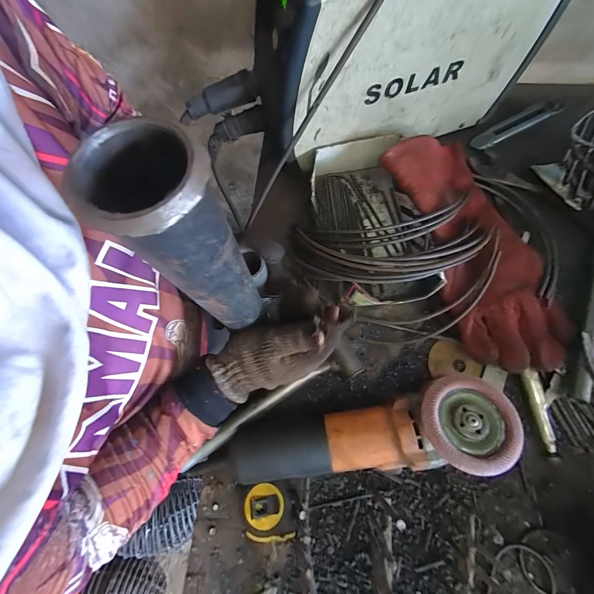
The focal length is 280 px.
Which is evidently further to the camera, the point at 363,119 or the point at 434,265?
the point at 363,119

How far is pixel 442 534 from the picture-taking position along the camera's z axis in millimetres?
306

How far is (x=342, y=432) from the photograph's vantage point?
0.935ft

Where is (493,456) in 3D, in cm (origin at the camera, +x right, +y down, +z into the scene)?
(16.9, 13.8, 23.9)

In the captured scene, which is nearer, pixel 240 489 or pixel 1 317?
pixel 1 317

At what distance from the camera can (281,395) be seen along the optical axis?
33.6cm

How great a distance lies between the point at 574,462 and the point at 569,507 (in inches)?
1.89

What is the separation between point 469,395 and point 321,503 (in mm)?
205

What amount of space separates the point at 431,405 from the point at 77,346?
10.96 inches

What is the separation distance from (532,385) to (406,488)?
0.629 ft

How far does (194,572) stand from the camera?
11.83 inches

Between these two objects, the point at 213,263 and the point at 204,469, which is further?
the point at 204,469

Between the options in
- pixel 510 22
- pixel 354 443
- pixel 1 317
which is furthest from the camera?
pixel 510 22

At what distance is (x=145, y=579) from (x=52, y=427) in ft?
4.391

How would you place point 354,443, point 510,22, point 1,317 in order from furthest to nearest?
point 510,22 > point 354,443 > point 1,317

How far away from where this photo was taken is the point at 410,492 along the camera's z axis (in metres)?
0.319

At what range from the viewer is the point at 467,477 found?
32.4 cm

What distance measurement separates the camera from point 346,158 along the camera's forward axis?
1.376 feet

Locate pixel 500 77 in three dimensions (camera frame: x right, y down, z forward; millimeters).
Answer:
(274, -296, 372)

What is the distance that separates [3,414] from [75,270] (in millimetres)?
79

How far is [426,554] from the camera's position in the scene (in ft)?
0.982

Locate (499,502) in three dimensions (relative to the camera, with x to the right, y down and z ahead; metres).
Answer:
(0.231, 0.235, 0.316)

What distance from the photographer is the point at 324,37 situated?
10.56 inches
